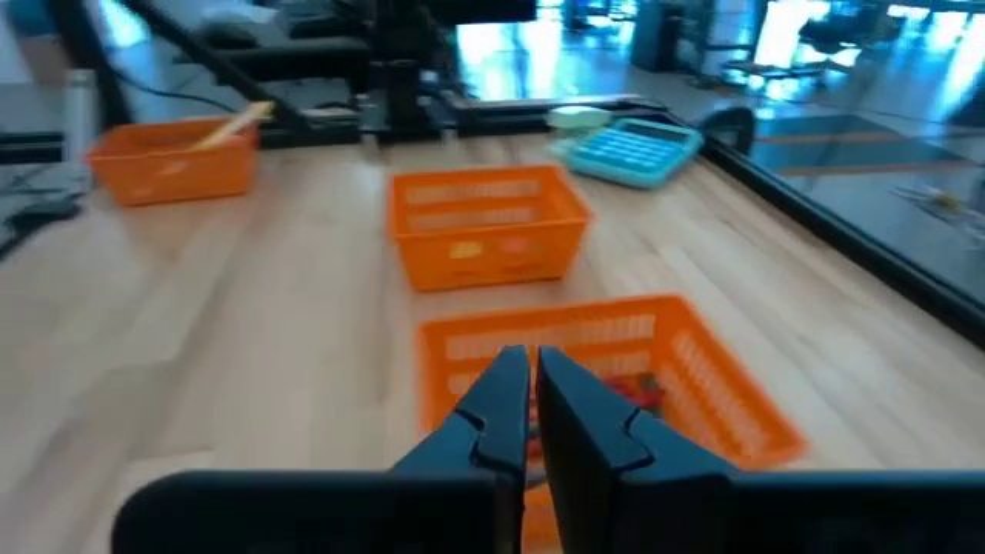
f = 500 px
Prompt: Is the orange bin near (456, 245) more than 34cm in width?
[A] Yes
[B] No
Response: B

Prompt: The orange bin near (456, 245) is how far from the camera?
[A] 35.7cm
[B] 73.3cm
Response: A

